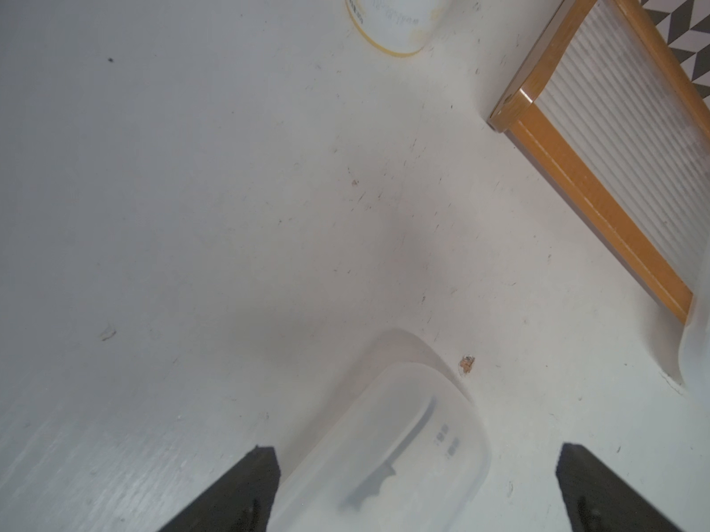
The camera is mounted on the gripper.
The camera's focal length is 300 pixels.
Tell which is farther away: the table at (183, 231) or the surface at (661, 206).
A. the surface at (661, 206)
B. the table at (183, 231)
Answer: A. the surface at (661, 206)
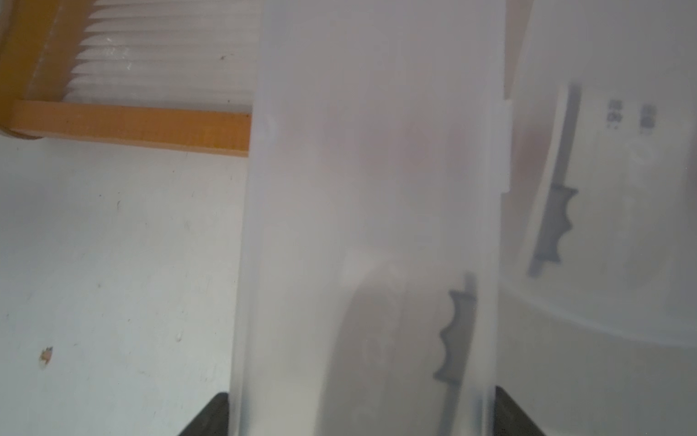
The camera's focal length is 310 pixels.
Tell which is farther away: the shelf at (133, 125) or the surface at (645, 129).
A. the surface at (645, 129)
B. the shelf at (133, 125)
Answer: B. the shelf at (133, 125)
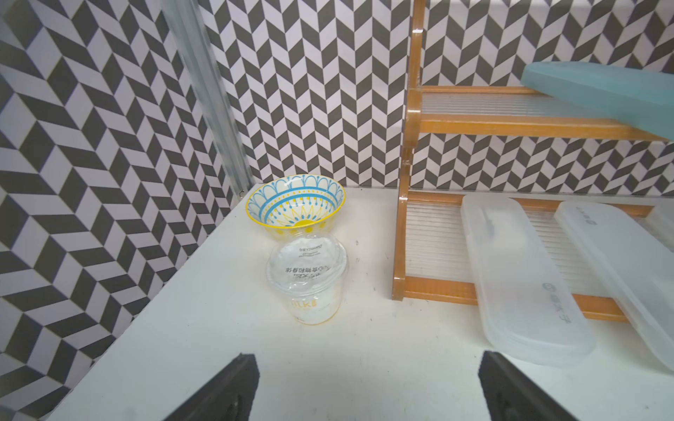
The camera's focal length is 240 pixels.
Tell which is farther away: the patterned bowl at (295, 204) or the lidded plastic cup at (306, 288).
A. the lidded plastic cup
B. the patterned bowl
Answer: B. the patterned bowl
